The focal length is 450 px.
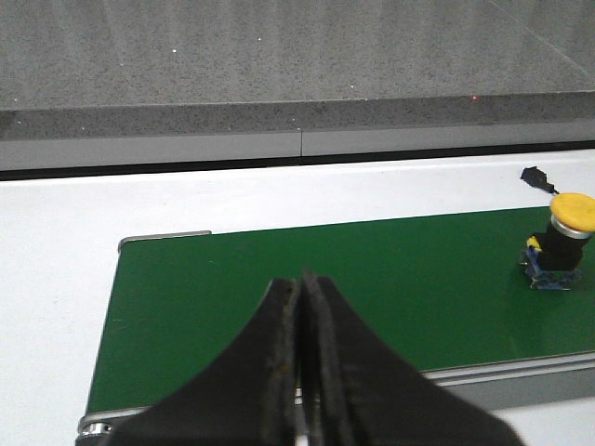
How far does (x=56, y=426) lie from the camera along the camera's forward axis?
34.5 centimetres

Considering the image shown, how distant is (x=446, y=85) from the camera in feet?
1.87

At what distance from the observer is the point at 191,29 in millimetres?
699

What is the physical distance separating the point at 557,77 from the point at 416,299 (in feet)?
1.35

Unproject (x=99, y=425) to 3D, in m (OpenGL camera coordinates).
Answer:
(-0.122, -0.136, -0.281)

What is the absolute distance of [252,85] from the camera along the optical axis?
56.4 cm

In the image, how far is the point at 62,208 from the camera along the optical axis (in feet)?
1.74

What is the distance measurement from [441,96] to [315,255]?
11.24 inches

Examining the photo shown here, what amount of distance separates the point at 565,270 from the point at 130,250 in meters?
0.35

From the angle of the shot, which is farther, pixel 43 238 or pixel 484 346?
pixel 43 238

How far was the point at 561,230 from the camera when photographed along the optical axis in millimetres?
335

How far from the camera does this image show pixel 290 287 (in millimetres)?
106

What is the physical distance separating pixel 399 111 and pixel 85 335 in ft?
1.36

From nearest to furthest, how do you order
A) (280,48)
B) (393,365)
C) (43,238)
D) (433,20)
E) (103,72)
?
(393,365), (43,238), (103,72), (280,48), (433,20)

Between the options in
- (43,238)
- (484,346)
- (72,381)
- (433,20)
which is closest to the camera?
(484,346)

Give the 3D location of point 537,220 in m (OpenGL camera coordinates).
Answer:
(0.220, -0.017, -0.422)

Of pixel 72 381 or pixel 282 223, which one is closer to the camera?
pixel 72 381

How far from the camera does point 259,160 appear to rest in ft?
1.98

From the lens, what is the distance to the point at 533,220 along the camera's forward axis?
1.385 ft

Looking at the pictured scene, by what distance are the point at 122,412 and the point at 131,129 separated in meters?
0.35

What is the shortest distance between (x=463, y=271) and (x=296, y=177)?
266 mm

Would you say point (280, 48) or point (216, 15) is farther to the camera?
point (216, 15)

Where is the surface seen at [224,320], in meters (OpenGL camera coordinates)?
(-0.055, -0.087, -0.338)
